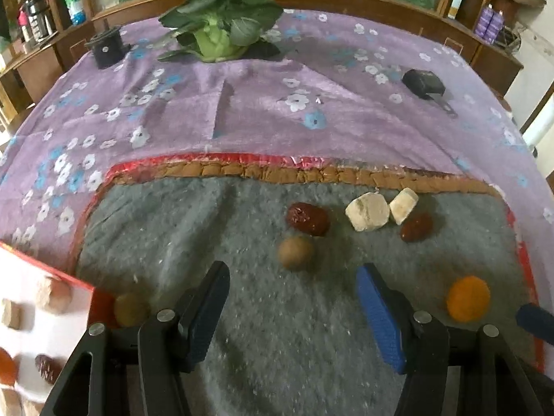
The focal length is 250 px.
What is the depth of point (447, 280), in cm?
15.5
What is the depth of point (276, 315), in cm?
13.8
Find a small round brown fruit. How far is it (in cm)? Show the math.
Pixel: (296, 251)
Edge pixels: (284, 267), (304, 238)
Apparent size = sqrt((304 - 284)**2 + (267 - 238)**2) = 35 px
Real size ~ 2.0 cm
Distance = focal length * real size / apparent size = 250 * 2.0 / 35 = 14.3 cm
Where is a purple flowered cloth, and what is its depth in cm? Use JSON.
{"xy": [335, 98], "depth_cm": 23.0}
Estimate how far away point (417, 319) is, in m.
0.073
